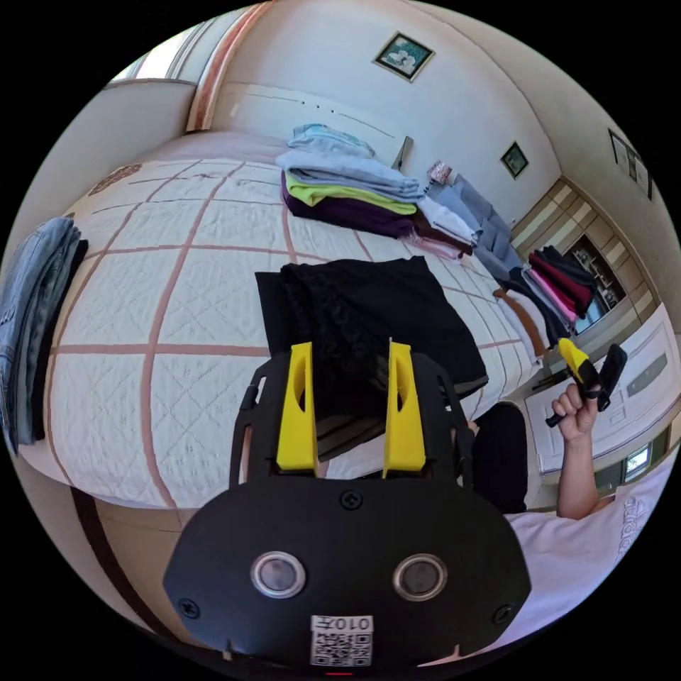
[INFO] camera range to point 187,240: 32.1 centimetres.
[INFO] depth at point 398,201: 59.0 centimetres.
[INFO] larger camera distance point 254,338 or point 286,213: Point 286,213.
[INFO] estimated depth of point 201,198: 40.4 centimetres.
